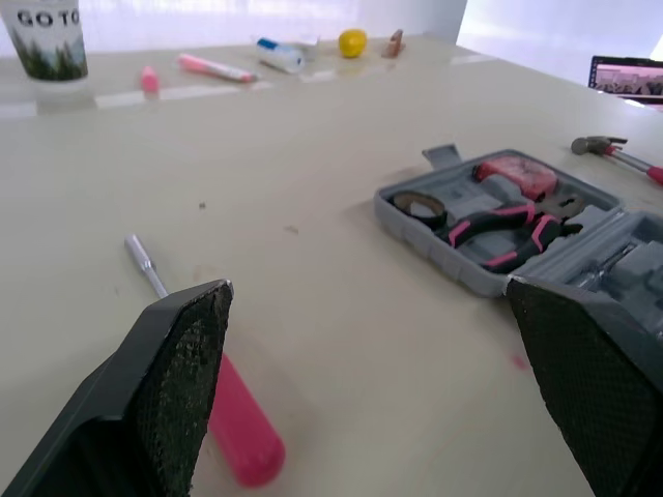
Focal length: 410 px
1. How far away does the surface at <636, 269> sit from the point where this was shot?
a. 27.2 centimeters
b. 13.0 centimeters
a. 27.2 centimeters
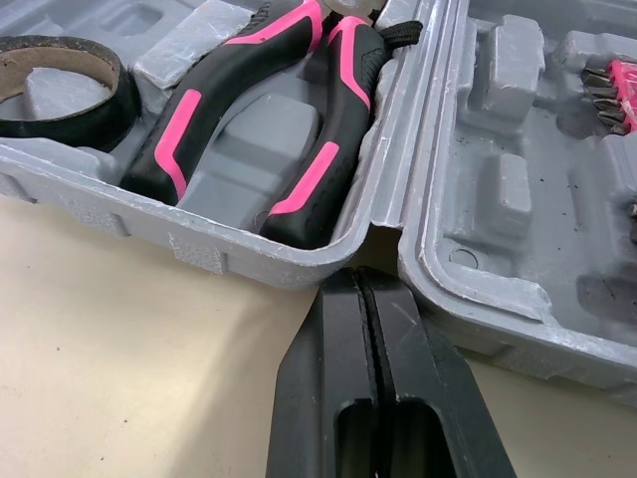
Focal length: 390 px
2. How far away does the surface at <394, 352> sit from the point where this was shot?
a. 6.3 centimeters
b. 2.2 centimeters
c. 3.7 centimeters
a. 6.3 centimeters
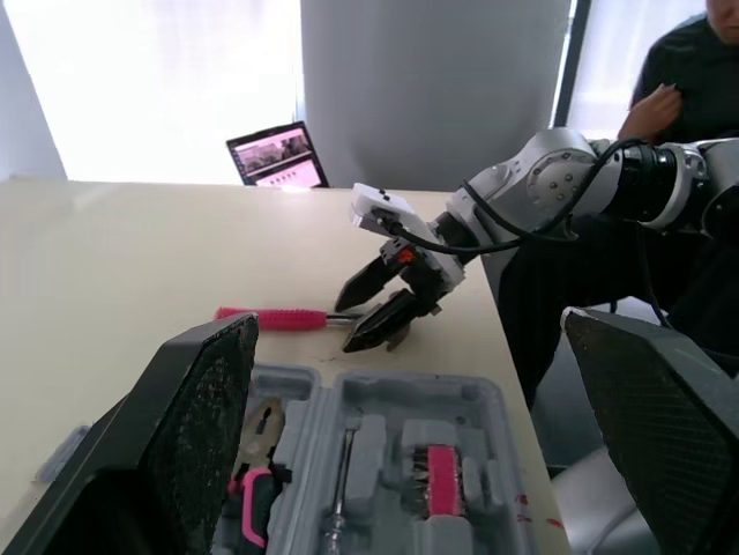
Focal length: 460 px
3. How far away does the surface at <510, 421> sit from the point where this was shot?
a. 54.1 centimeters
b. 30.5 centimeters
b. 30.5 centimeters
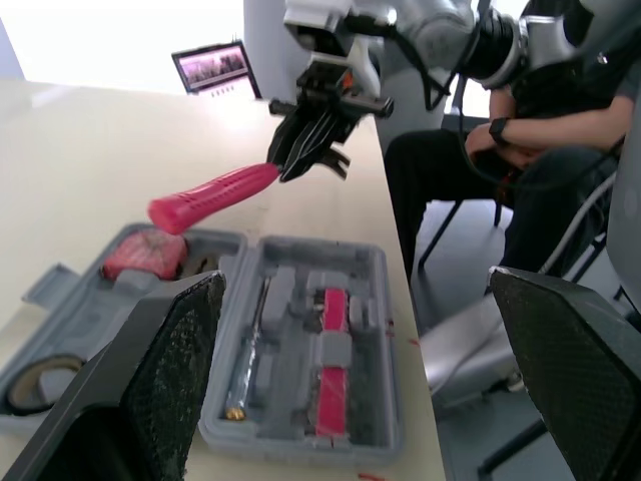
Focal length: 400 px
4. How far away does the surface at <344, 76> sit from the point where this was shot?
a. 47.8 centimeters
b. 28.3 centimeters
b. 28.3 centimeters
